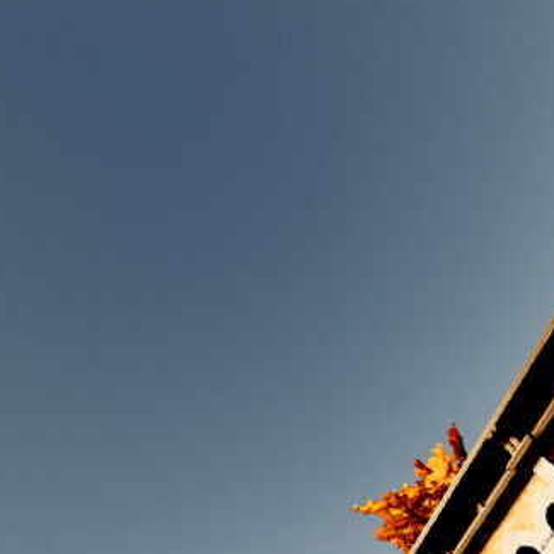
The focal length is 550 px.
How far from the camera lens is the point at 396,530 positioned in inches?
718

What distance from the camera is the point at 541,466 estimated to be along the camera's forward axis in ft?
27.0

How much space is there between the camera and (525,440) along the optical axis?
8.33 m

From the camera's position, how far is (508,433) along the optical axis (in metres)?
8.72

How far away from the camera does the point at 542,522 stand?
8088 mm

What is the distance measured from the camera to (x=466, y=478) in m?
9.21

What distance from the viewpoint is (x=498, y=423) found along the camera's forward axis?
8885 millimetres

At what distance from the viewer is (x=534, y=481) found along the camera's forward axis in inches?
330
